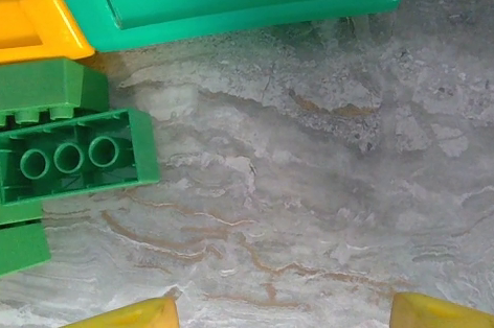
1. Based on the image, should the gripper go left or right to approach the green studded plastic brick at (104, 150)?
left
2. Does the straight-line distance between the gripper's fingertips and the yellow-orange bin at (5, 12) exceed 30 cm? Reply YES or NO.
NO
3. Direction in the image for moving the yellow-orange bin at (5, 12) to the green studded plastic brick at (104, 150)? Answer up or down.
down
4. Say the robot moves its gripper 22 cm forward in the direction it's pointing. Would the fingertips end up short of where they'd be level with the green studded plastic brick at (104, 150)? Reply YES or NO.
NO
